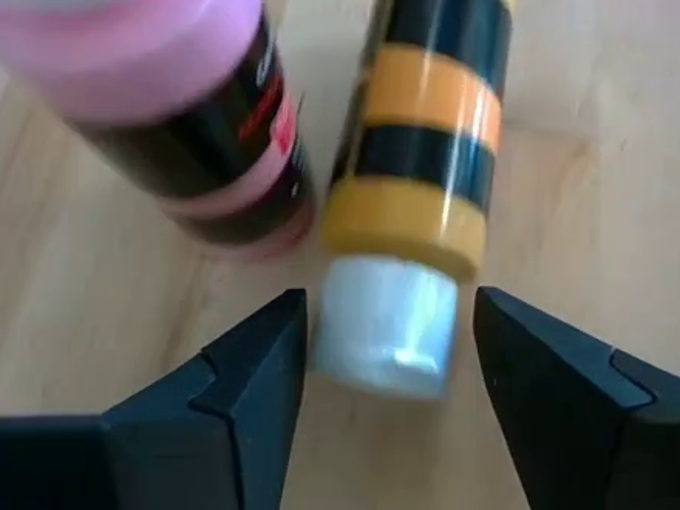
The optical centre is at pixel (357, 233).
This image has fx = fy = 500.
[request] Identify the bottle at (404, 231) and give its position relative to the camera as x, y, z in cm, using the axes x forward, y right, z down.
[reply] (8.6, 0.9, 0.1)
